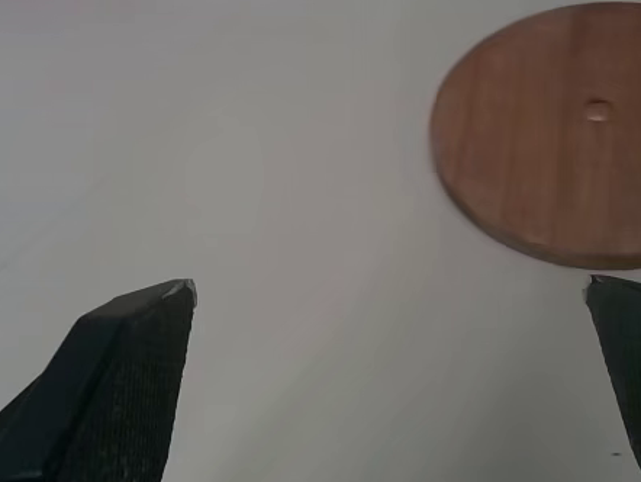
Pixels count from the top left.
Q: Estimate depth: the surface at (110, 305).
A: 8.2 cm.
Q: The surface at (585, 103) is how far from the camera?
A: 22.8 cm.
Q: please estimate depth for the surface at (521, 156)
A: 22.3 cm.
Q: Compute the depth of the surface at (490, 211) in camera coordinates.
A: 21.2 cm.
